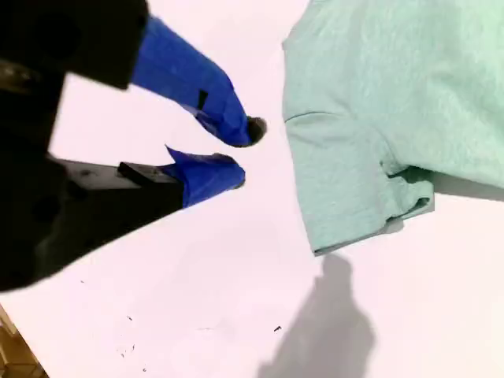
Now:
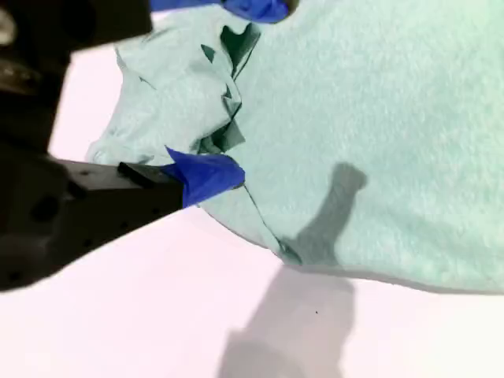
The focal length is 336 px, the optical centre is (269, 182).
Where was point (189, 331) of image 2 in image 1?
[380, 255]
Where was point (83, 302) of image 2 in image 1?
[235, 214]
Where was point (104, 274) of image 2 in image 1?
[259, 189]
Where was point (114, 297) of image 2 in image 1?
[274, 212]
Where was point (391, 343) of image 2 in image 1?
out of view
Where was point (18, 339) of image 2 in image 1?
[161, 242]
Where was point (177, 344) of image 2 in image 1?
[363, 266]
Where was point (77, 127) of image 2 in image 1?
[212, 36]
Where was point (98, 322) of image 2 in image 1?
[255, 235]
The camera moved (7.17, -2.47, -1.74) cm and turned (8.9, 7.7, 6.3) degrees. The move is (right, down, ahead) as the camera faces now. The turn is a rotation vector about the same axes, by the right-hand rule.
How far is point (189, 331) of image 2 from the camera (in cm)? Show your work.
Match in image 1: (380, 255)
Lens distortion: too large to triangulate
Depth ~ 16.5 cm
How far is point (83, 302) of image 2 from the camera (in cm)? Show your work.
Match in image 1: (235, 214)
Lens distortion: too large to triangulate
Depth ~ 21.7 cm
